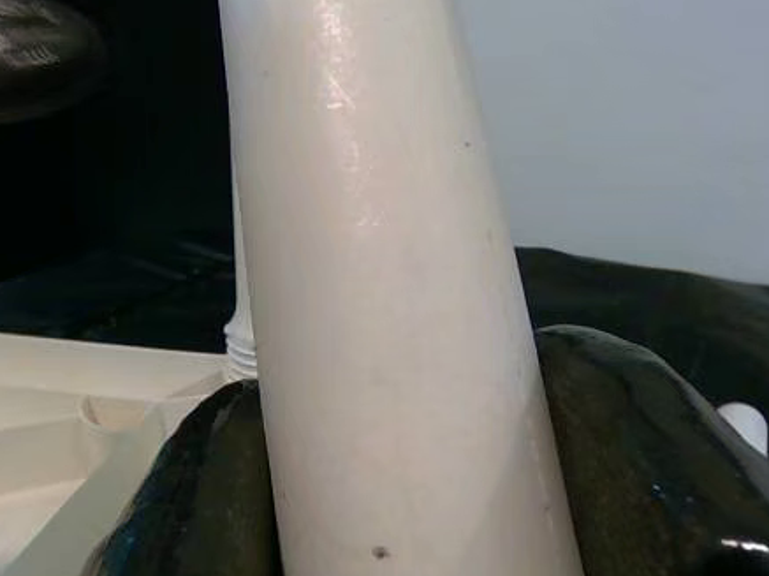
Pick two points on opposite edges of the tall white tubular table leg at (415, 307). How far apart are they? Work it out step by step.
Real size ≈ 3.2 cm
Edges: (253, 326), (521, 295)
Apparent size = √((521 − 253)² + (326 − 295)²) = 270 px
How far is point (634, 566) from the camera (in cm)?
6.2
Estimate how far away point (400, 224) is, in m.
0.08
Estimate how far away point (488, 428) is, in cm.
7.6
